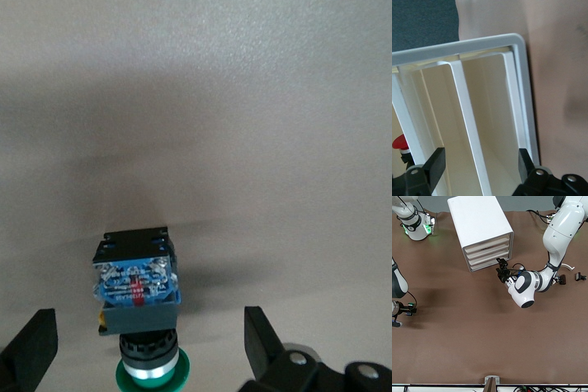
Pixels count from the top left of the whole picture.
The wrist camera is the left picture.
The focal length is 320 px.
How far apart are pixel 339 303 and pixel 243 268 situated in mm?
60

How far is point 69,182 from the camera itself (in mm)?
142

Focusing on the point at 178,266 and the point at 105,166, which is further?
the point at 178,266

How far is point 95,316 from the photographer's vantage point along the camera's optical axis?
16.9cm

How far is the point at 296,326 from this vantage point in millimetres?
183

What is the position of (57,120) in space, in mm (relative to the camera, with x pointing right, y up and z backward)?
(-59, 32, -132)

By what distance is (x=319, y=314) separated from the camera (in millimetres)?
181

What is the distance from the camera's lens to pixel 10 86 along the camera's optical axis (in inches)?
4.93

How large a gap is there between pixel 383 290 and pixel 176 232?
0.118 metres

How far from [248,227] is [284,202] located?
0.80 inches

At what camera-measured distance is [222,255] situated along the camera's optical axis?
0.532ft

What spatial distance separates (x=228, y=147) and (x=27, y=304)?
0.434 feet

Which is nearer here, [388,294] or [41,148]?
[41,148]

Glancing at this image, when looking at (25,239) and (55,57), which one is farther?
(25,239)

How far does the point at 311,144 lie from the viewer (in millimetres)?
146

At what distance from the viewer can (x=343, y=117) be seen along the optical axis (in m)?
0.143

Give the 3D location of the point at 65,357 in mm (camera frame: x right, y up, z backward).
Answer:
(-75, -93, -177)
